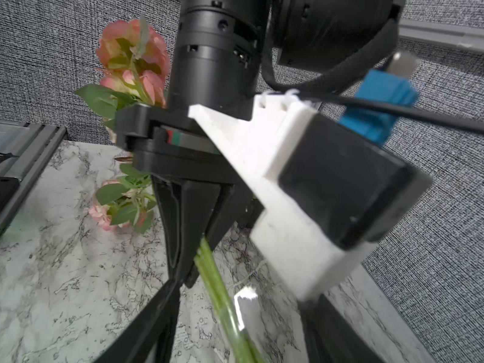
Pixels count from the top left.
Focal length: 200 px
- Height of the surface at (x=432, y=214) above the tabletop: 18.9 cm
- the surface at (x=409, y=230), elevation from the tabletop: 13.3 cm
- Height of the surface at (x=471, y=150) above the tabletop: 32.2 cm
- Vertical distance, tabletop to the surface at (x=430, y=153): 28.6 cm
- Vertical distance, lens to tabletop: 34.5 cm
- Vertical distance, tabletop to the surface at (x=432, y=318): 3.6 cm
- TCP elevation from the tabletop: 25.6 cm
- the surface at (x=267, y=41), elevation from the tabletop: 34.9 cm
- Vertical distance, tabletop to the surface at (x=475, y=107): 38.9 cm
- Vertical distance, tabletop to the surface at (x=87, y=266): 0.0 cm
